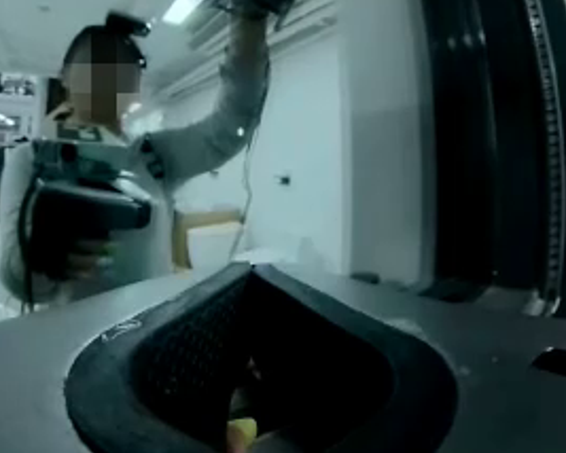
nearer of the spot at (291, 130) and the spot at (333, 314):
the spot at (333, 314)
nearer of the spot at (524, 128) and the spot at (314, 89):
the spot at (524, 128)
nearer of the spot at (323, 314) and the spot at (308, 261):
the spot at (323, 314)
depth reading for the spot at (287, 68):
2.97m
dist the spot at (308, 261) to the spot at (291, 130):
1.27m
